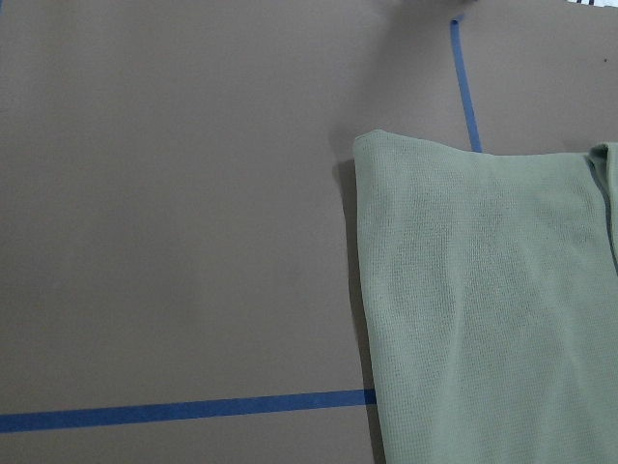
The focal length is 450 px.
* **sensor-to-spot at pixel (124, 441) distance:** 26.8 centimetres
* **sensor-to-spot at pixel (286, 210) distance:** 34.2 centimetres
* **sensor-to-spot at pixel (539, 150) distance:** 42.2 centimetres
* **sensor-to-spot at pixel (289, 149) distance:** 36.0 centimetres
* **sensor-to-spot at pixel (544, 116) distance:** 43.8 centimetres
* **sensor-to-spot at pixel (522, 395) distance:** 33.3 centimetres
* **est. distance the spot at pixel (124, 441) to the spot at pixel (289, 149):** 23.3 centimetres
